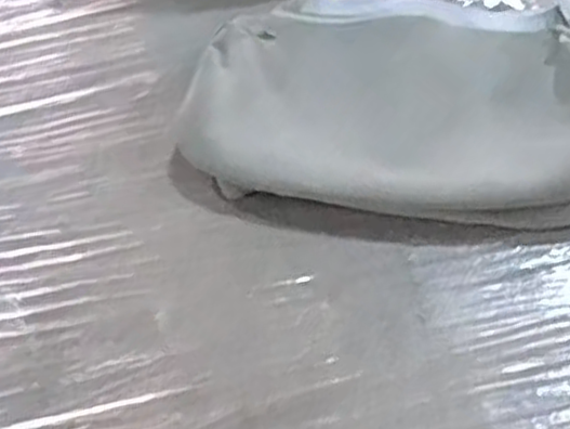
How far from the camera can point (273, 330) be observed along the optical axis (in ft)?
2.382

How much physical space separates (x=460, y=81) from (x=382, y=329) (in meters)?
0.306

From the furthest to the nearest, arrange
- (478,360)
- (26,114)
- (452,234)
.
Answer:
1. (26,114)
2. (452,234)
3. (478,360)

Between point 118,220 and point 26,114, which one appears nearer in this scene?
point 118,220

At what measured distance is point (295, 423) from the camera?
2.195 feet

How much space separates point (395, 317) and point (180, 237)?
22.7 centimetres

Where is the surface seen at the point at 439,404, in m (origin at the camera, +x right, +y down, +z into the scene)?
(0.123, 0.148, 0.645)

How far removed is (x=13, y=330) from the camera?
2.526 feet

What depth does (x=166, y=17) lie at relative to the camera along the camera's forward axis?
1.044 metres

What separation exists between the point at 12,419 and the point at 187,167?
26.5 cm

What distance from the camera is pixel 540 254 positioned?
715 millimetres

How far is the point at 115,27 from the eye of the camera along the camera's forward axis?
3.372 feet

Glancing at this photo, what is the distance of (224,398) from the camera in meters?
0.697

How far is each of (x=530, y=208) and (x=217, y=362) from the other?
31.2 centimetres

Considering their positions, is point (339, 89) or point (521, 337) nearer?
point (521, 337)

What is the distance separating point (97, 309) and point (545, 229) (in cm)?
41.2

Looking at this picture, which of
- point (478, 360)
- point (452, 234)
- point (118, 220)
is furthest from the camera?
point (118, 220)

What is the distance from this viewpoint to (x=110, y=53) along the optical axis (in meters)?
0.988

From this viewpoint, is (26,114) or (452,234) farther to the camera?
(26,114)

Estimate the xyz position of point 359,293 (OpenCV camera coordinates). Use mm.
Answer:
(68, 69, 729)

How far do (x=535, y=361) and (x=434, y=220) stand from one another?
162mm

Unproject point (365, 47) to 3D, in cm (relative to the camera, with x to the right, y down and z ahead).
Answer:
(8.9, -18.7, 88.7)

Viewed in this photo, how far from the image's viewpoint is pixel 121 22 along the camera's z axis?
103.5cm
